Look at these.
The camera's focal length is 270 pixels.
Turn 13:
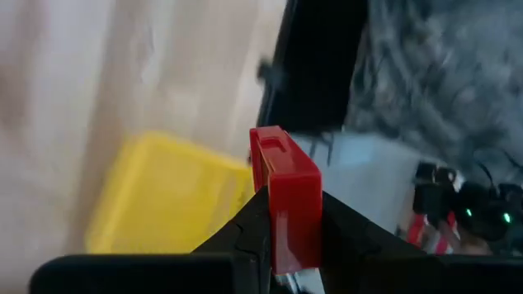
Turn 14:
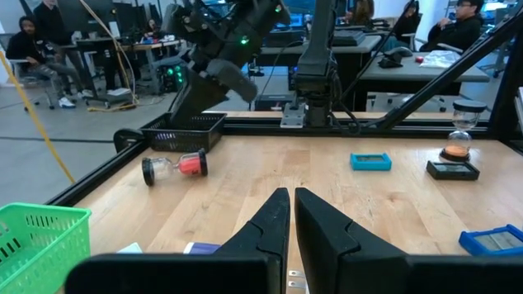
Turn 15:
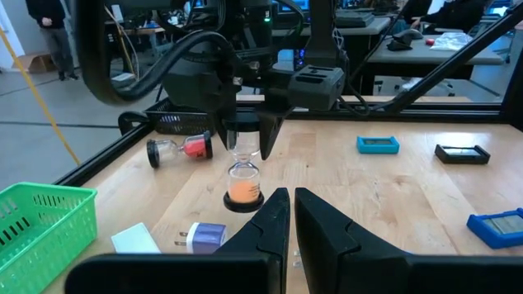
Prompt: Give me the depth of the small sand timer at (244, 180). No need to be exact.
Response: Approx. 28cm.

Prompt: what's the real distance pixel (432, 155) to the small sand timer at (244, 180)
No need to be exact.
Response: Approx. 33cm.

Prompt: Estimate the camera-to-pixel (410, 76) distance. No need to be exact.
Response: Approx. 83cm.

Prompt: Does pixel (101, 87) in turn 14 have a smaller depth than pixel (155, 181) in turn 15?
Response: No.

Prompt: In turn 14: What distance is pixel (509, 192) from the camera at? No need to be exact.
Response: Approx. 37cm.

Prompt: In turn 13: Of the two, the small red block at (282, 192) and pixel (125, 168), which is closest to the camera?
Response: The small red block at (282, 192).

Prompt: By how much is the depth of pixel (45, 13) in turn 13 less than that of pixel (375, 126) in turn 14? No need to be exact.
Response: 40cm.

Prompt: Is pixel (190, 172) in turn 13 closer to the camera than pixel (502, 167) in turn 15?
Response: Yes.

